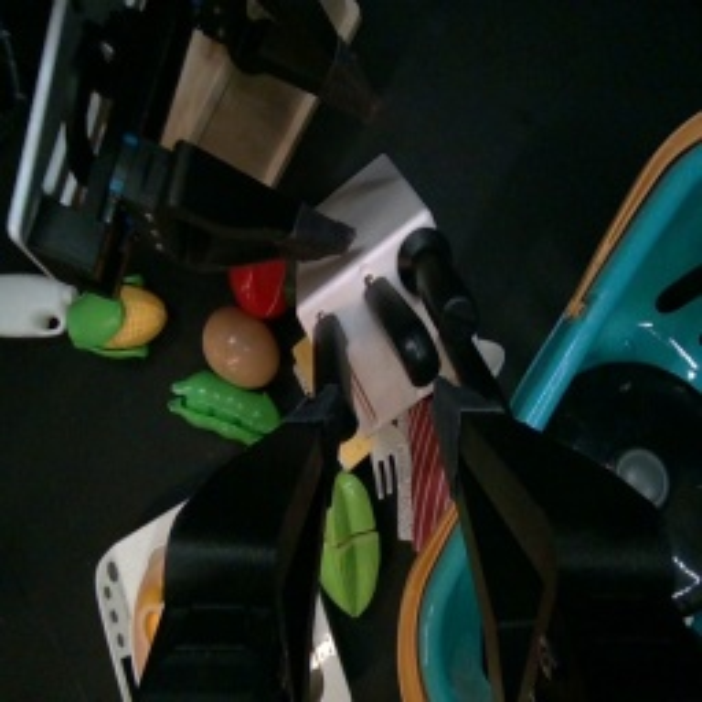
**Question:** How far apart are the spot at (x=160, y=654) and the spot at (x=264, y=462) in real space, point to point?
Options: 6.2 cm | 3.3 cm | 11.7 cm
**Answer:** 3.3 cm

**Question:** How far apart are the spot at (x=396, y=124) and the spot at (x=196, y=344) in real space, point to point?
Options: 19.5 cm | 9.4 cm
**Answer:** 19.5 cm

**Question:** How far apart are the spot at (x=511, y=618) and the spot at (x=525, y=193) in real space, point to point?
Options: 86.2 cm | 56.3 cm | 36.8 cm | 24.0 cm
**Answer:** 24.0 cm

